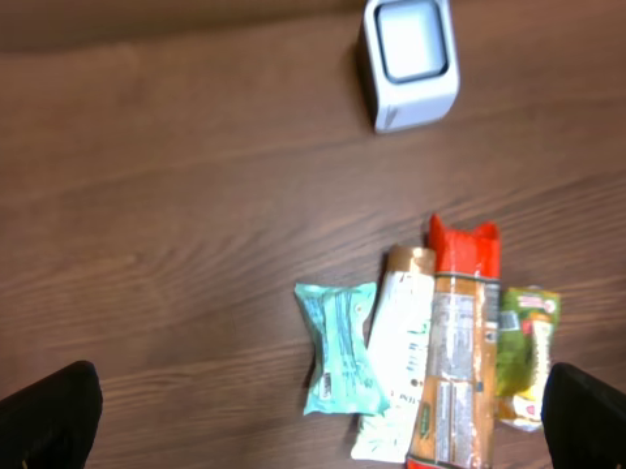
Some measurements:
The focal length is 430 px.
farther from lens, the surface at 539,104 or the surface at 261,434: The surface at 539,104.
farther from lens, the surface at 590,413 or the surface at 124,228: The surface at 124,228.
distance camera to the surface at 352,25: 0.518 m.
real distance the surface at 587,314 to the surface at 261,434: 0.374 m.
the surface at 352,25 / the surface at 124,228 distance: 0.360 m.
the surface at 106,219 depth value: 0.457 m.
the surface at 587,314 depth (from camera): 0.462 m.
